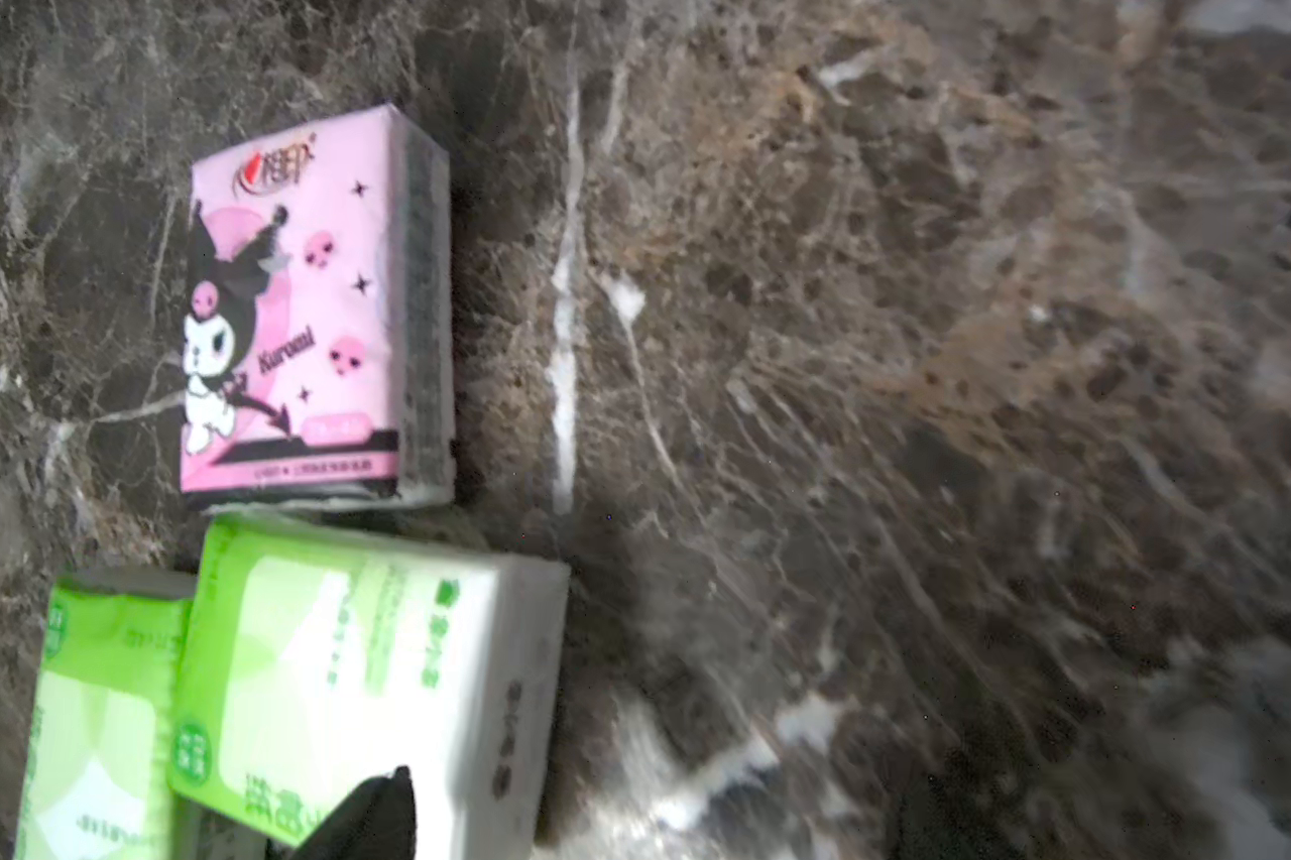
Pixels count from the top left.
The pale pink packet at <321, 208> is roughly 5 cm across.
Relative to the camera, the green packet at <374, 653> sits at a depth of 11 cm.
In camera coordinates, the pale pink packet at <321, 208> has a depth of 13 cm.
